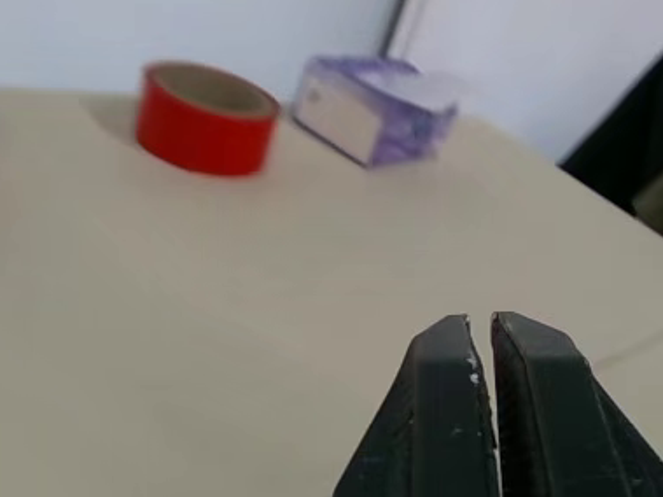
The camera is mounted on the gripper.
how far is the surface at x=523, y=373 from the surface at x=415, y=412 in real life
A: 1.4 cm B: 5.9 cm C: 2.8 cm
A
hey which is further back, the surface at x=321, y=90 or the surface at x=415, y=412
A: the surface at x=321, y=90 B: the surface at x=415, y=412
A
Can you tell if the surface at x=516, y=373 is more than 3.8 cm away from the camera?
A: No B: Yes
B
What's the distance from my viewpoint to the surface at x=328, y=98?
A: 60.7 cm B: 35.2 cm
A
